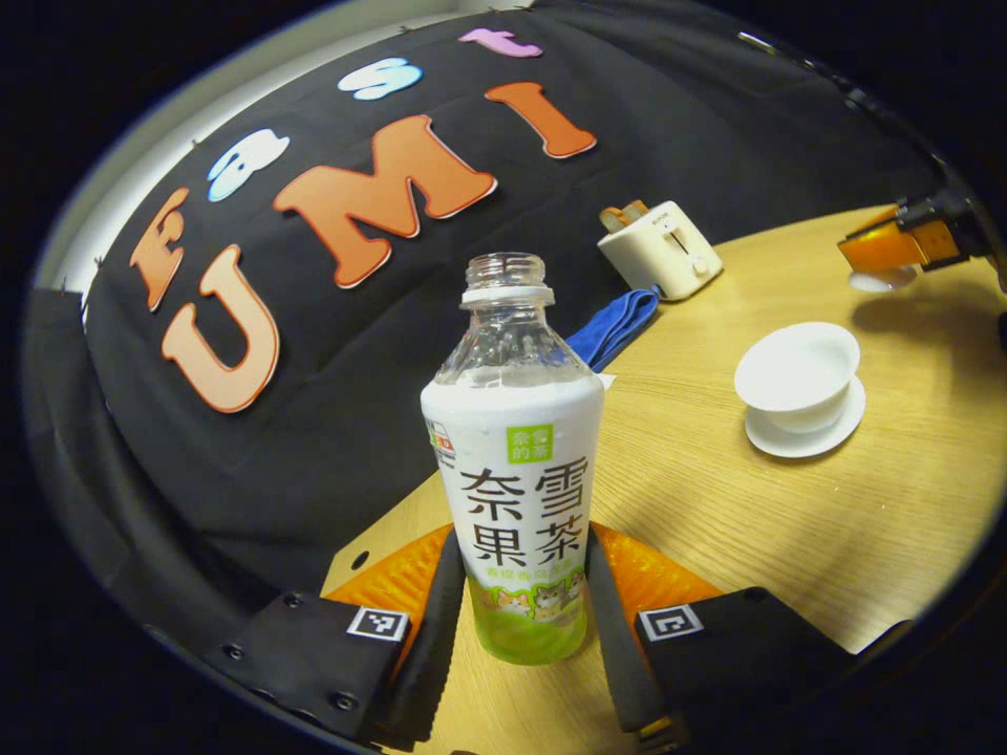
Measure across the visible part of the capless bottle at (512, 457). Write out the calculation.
True size ~ 5.1 cm
Edge pixels: (435, 453), (594, 462)
Size in the image = sqrt((594 - 435)**2 + (462 - 453)**2) = 159 px
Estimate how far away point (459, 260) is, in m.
0.606
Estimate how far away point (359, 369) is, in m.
0.602
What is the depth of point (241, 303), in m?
0.499
